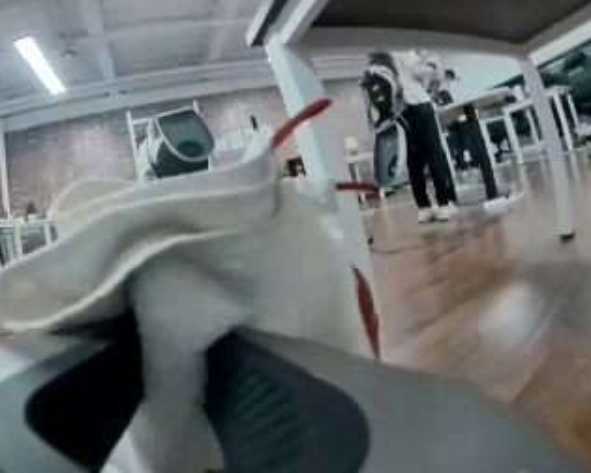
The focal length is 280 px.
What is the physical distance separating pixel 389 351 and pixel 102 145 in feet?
13.962

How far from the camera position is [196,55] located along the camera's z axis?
3.666 m

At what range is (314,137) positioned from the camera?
43.1 cm

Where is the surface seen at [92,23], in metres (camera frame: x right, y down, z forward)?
(-1.868, -2.141, 1.798)

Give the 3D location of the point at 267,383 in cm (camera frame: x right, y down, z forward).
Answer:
(-0.6, 4.1, 7.9)

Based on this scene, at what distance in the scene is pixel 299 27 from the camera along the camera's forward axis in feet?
1.216

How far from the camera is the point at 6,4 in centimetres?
114.3

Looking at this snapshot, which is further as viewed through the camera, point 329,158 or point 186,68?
point 186,68

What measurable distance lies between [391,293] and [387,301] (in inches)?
2.72

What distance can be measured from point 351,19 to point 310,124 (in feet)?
0.802

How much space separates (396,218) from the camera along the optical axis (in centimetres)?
269.7

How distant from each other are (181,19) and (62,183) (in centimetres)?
294.3

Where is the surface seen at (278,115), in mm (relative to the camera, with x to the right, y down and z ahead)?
(-193, -2005, 4584)

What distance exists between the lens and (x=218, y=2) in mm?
2645

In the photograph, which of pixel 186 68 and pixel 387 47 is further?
pixel 186 68

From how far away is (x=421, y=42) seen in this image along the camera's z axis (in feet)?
2.001

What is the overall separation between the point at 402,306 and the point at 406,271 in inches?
14.03

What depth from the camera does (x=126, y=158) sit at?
3.513 metres

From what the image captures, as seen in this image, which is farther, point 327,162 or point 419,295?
point 419,295

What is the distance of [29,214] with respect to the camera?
2394 millimetres

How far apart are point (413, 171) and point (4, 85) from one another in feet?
16.829

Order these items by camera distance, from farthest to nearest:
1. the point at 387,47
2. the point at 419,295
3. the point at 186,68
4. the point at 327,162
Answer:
the point at 186,68
the point at 419,295
the point at 387,47
the point at 327,162

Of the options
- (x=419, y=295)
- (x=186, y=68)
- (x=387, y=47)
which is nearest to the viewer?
(x=387, y=47)
